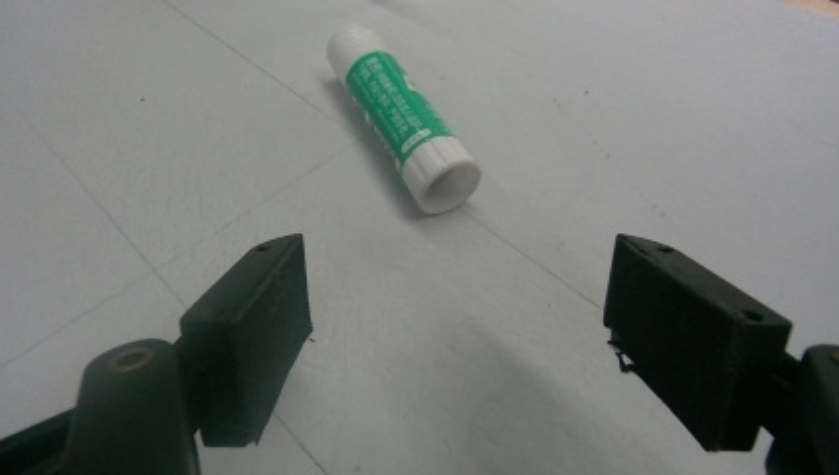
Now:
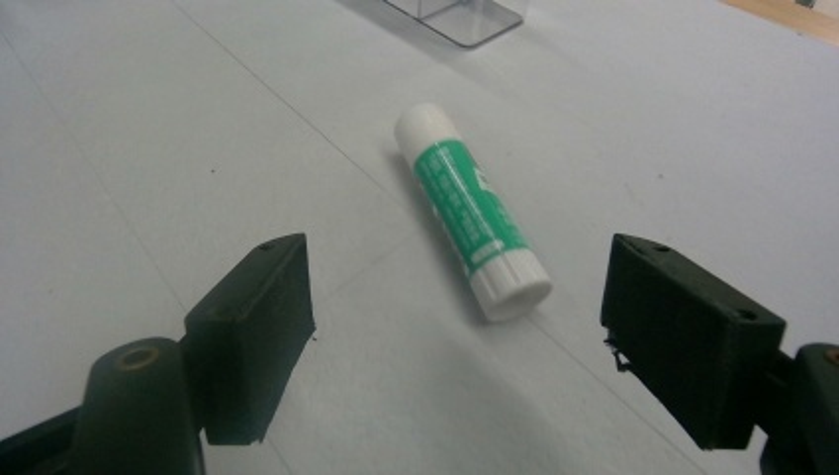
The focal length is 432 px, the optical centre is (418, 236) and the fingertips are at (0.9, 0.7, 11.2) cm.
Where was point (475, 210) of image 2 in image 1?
[403, 106]
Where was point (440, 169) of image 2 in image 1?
[369, 76]
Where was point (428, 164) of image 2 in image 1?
[358, 75]
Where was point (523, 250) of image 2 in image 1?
[449, 137]
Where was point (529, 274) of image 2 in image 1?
[454, 154]
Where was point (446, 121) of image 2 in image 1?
[375, 37]
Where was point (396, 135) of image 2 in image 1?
[329, 57]
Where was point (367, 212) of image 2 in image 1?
[302, 130]
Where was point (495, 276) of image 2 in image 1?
[423, 159]
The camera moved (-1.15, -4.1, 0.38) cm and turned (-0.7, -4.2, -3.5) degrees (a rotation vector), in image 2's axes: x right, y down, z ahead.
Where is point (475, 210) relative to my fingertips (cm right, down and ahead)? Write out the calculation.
Same point in image 1: (403, 106)
Lens distortion: small
With the camera's turn undone = (403, 106) rotated by (0.7, 4.2, 3.5) degrees = (443, 100)
Disparity in y = 100 - 210 = -110 px
Pixels from centre = 100 - 236 = -136 px
Depth = (focal length × move down - pixels from centre × move ahead) / disparity = (432 × (-4.1) - (-136) × 0.38) / (-110) = (-1771.2 - (-51.68)) / (-110) = -1719.52 / (-110) = 15.6 cm
Right of the camera = (x - centre x) × depth / focal length = (475 - 418) × 15.6 / 432 = 2.1 cm
Down from the camera = (y - centre y) × depth / focal length = (210 - 236) × 15.6 / 432 = -0.9 cm
From the fingertips = (right, down, depth) - fingertips = (2.1, -0.9, 15.6) - (0.9, 0.7, 11.2) = (1.2, -1.6, 4.4) cm
Would the fingertips close on that exact spot? no
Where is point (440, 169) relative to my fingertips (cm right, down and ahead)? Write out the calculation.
Same point in image 1: (369, 76)
Lens distortion: small
With the camera's turn undone = (369, 76) rotated by (0.7, 4.2, 3.5) degrees = (411, 69)
Disparity in y = 69 - 169 = -100 px
Pixels from centre = 69 - 236 = -167 px
Depth = (focal length × move down - pixels from centre × move ahead) / disparity = (432 × (-4.1) - (-167) × 0.38) / (-100) = (-1771.2 - (-63.46)) / (-100) = -1707.74 / (-100) = 17.1 cm
Right of the camera = (x - centre x) × depth / focal length = (440 - 418) × 17.1 / 432 = 0.9 cm
Down from the camera = (y - centre y) × depth / focal length = (169 - 236) × 17.1 / 432 = -2.7 cm
From the fingertips = (right, down, depth) - fingertips = (0.9, -2.7, 17.1) - (0.9, 0.7, 11.2) = (0.0, -3.4, 5.9) cm
Would the fingertips close on that exact spot? no
